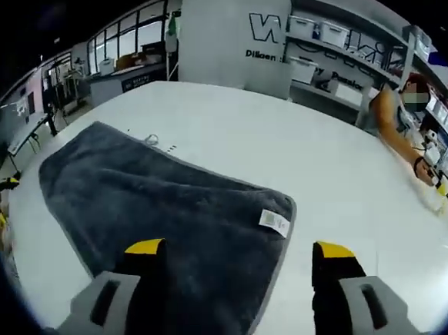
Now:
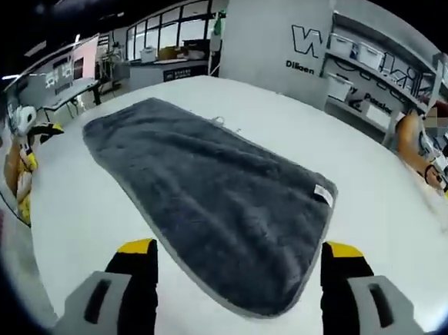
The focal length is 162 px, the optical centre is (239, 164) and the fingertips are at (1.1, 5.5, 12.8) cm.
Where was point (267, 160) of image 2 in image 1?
[195, 188]
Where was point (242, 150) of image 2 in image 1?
[167, 179]
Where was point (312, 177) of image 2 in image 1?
[259, 199]
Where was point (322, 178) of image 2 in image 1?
[274, 197]
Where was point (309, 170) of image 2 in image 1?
[257, 188]
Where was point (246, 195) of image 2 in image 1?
[170, 240]
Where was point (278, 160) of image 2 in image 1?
[211, 184]
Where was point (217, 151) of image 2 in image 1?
[140, 187]
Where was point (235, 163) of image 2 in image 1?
[160, 198]
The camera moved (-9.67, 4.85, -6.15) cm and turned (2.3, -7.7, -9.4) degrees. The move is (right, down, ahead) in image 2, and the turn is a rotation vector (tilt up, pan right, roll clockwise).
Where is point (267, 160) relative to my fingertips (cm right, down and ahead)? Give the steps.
In image 1: (195, 188)
Lens distortion: small
Corrected for the turn = (195, 188) rotated by (-2.3, 7.7, 9.4) degrees = (214, 188)
Disparity in x = 214 - 267 = -53 px
Pixels from centre = 214 - 239 = -25 px
Depth = (focal length × move right - pixels from centre × move ahead) / disparity = (162 × (-9.67) - (-25) × (-6.15)) / (-53) = (-1566.54 - 153.75) / (-53) = -1720.29 / (-53) = 32.5 cm
Right of the camera = (x - centre x) × depth / focal length = (267 - 239) × 32.5 / 162 = 5.6 cm
Down from the camera = (y - centre y) × depth / focal length = (160 - 164) × 32.5 / 162 = -0.8 cm
From the fingertips = (right, down, depth) - fingertips = (5.6, -0.8, 32.5) - (1.1, 5.5, 12.8) = (4.5, -6.3, 19.7) cm
Would the fingertips close on that exact spot? no
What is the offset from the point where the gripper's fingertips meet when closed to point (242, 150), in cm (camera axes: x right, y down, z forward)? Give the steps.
In image 1: (167, 179)
Lens distortion: small
Corrected for the turn = (167, 179) rotated by (-2.3, 7.7, 9.4) degrees = (190, 175)
Disparity in x = 190 - 242 = -52 px
Pixels from centre = 190 - 239 = -49 px
Depth = (focal length × move right - pixels from centre × move ahead) / disparity = (162 × (-9.67) - (-49) × (-6.15)) / (-52) = (-1566.54 - 301.35) / (-52) = -1867.89 / (-52) = 35.9 cm
Right of the camera ≈ 0.5 cm
Down from the camera ≈ -3.3 cm
From the fingertips = (right, down, depth) - fingertips = (0.5, -3.3, 35.9) - (1.1, 5.5, 12.8) = (-0.6, -8.8, 23.1) cm
Would the fingertips close on that exact spot? no
